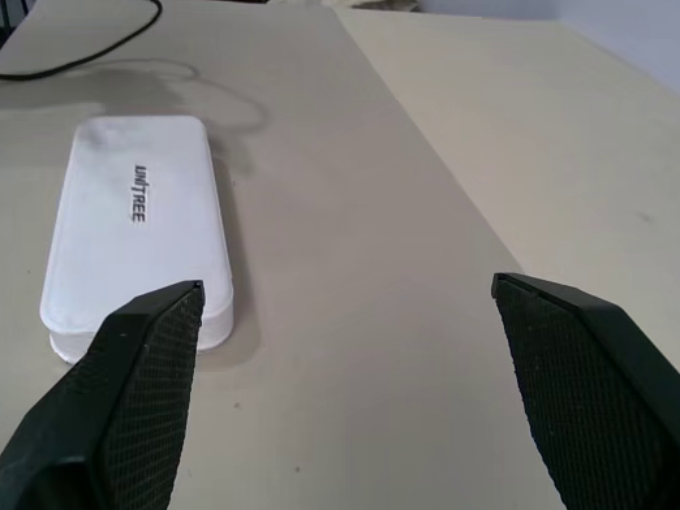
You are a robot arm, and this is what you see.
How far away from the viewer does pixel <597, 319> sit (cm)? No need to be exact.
Roughly 8 centimetres.
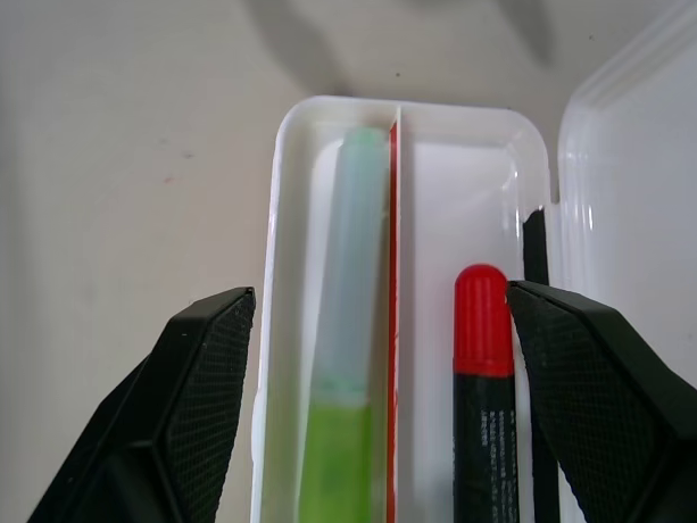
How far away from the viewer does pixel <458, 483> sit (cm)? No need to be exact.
Roughly 14 centimetres.
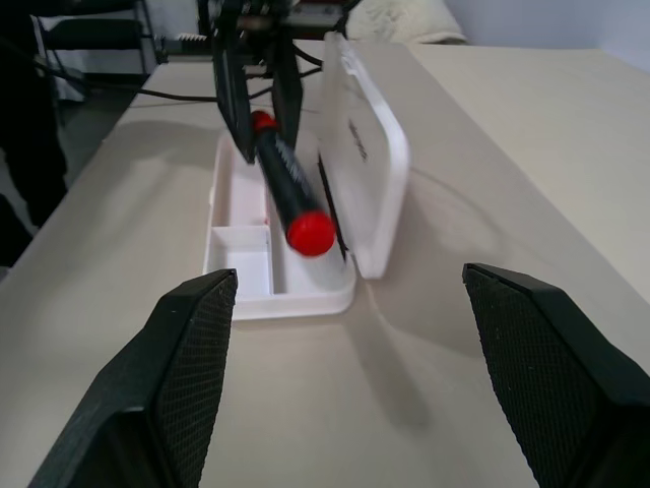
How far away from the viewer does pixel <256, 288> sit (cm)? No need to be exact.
Roughly 25 centimetres.
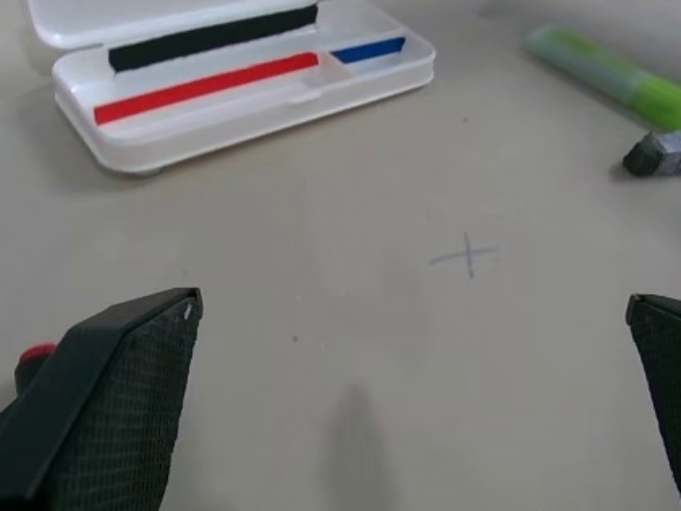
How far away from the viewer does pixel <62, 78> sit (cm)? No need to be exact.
Roughly 31 centimetres.
